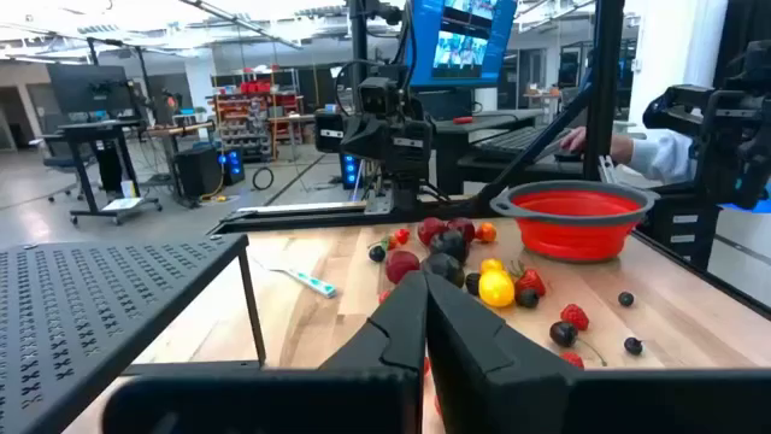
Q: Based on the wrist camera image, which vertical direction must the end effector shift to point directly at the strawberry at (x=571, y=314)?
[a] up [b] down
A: b
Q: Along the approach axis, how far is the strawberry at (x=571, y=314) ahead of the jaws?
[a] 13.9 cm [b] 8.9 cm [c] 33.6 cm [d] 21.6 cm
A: d
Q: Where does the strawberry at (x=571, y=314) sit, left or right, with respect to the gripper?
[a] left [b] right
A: b
